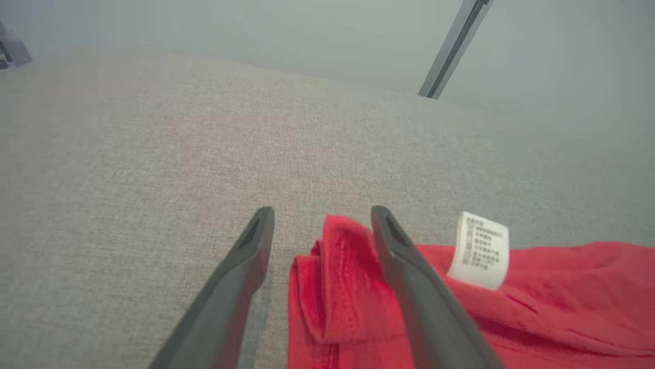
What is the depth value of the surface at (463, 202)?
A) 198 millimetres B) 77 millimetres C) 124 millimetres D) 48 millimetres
A
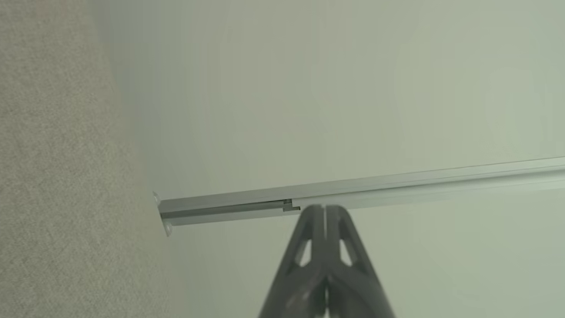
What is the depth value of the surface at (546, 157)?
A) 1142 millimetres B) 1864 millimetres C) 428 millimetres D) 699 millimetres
D
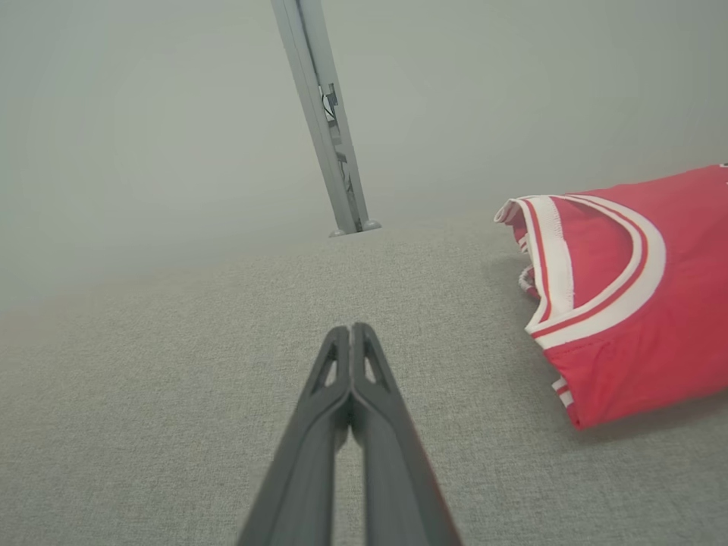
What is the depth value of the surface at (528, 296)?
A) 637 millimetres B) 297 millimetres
B
